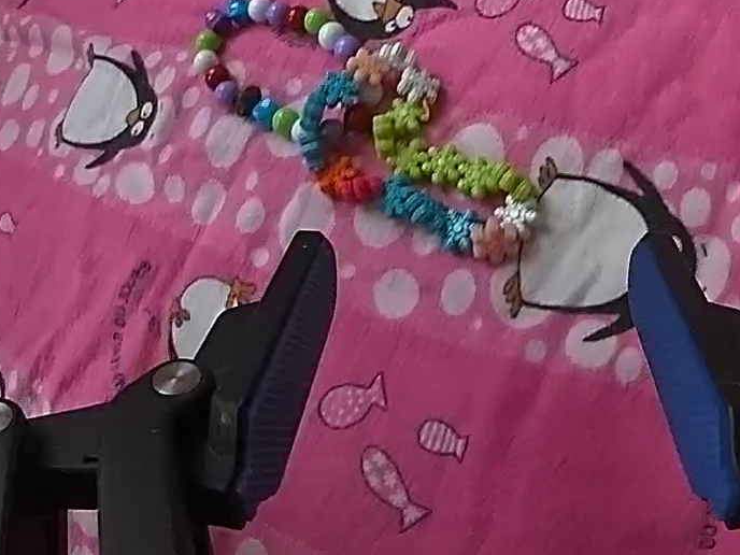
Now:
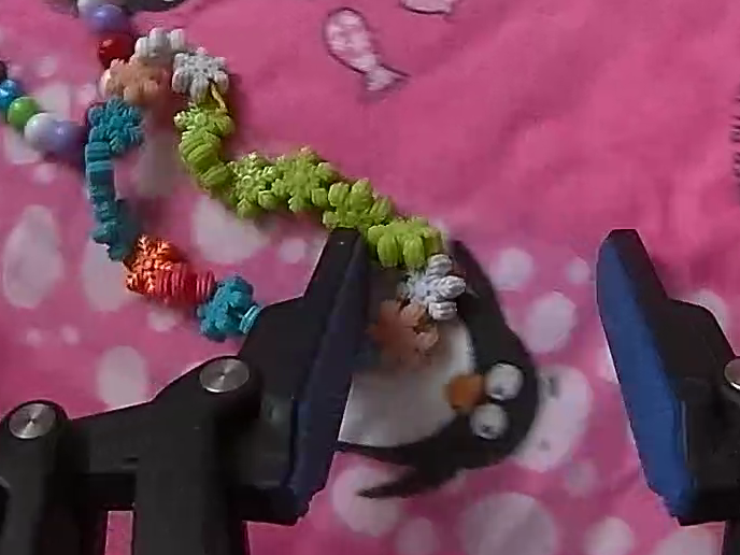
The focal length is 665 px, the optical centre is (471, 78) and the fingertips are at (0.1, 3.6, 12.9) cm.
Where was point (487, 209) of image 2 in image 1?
[644, 140]
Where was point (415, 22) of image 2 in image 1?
[577, 27]
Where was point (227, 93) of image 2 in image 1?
[439, 92]
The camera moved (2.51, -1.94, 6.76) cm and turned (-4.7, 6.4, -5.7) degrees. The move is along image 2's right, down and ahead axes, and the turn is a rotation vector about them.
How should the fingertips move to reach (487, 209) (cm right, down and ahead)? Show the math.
In image 1: (644, 140)
Lens distortion: small
Corrected for the turn = (644, 140) rotated by (4.7, -6.4, 5.7) degrees = (562, 97)
Shift in y = 97 − 209 = -112 px
Pixels from centre = 97 − 78 = 19 px
Depth = (focal length × move down − pixels from centre × move ahead) ÷ shift = (665 × (-1.94) − 19 × 6.76) ÷ (-112) = (-1290.1 − 128.44) ÷ (-112) = -1418.54 ÷ (-112) = 12.7 cm
Right of the camera = (x − centre x) × depth ÷ focal length = (487 − 471) × 12.7 ÷ 665 = 0.3 cm
Down from the camera = (y − centre y) × depth ÷ focal length = (209 − 78) × 12.7 ÷ 665 = 2.5 cm
From the fingertips = (right, down, depth) − fingertips = (0.3, 2.5, 12.7) − (0.1, 3.6, 12.9) = (0.2, -1.1, -0.2) cm
Is that point where the fingertips would close? maybe
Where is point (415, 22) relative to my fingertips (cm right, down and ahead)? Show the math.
In image 1: (577, 27)
Lens distortion: small
Corrected for the turn = (577, 27) rotated by (4.7, -6.4, 5.7) degrees = (510, -20)
Shift in x = 510 − 415 = 95 px
Pixels from centre = 510 − 471 = 39 px
Depth = (focal length × move right − pixels from centre × move ahead) ÷ shift = (665 × 2.51 − 39 × 6.76) ÷ 95 = (1669.15 − 263.64) ÷ 95 = 1405.51 ÷ 95 = 14.8 cm
Right of the camera = (x − centre x) × depth ÷ focal length = (415 − 471) × 14.8 ÷ 665 = -1.2 cm
Down from the camera = (y − centre y) × depth ÷ focal length = (22 − 78) × 14.8 ÷ 665 = -1.2 cm
From the fingertips = (right, down, depth) − fingertips = (-1.2, -1.2, 14.8) − (0.1, 3.6, 12.9) = (-1.3, -4.8, 1.9) cm
Is that point where the fingertips would close? no
